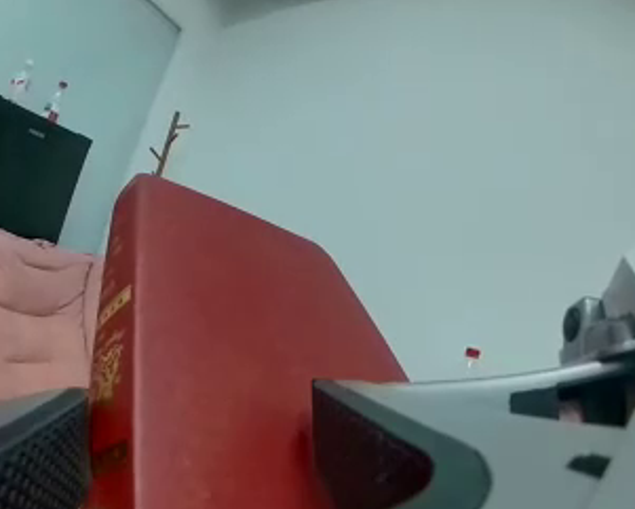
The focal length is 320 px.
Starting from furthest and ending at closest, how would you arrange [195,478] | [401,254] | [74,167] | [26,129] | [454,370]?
1. [401,254]
2. [454,370]
3. [74,167]
4. [26,129]
5. [195,478]

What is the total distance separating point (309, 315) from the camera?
6.39 inches

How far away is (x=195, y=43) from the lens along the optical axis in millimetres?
1749

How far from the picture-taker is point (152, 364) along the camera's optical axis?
0.313ft

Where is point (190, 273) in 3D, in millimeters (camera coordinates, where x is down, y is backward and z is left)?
(9, -128, 53)

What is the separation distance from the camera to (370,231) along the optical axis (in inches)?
51.31

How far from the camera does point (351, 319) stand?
0.607 ft

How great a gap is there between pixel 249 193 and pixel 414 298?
88.0 centimetres

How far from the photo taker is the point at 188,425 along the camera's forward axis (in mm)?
94

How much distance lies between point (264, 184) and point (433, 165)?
2.461ft

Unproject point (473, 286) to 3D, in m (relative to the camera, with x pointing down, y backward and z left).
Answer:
(0.112, -1.139, -0.542)

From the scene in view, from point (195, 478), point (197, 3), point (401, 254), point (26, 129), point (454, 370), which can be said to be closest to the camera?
point (195, 478)

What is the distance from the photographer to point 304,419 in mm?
123

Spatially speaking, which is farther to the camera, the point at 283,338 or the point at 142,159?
the point at 142,159

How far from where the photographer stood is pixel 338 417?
0.11 metres

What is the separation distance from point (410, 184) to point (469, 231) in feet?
0.92

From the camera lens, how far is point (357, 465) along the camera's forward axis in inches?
3.80

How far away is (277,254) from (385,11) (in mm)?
1848

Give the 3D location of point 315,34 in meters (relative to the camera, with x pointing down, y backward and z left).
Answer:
(-1.219, -1.597, -0.064)

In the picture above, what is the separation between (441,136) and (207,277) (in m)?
1.35

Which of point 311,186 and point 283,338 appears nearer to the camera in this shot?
point 283,338

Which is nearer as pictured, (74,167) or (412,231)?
(74,167)

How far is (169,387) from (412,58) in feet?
5.46
